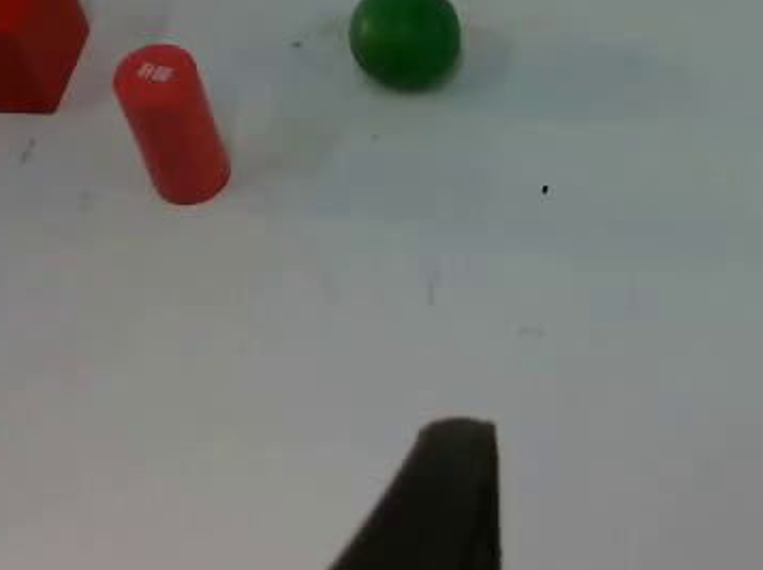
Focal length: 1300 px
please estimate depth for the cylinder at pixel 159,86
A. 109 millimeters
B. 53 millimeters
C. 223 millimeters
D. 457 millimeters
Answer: D
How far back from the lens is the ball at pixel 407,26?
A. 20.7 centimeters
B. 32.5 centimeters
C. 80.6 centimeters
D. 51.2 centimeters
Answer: D
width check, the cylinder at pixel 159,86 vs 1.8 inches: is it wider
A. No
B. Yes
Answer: A
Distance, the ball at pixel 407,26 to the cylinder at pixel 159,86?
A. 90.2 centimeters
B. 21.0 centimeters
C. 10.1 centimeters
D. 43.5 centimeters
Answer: C
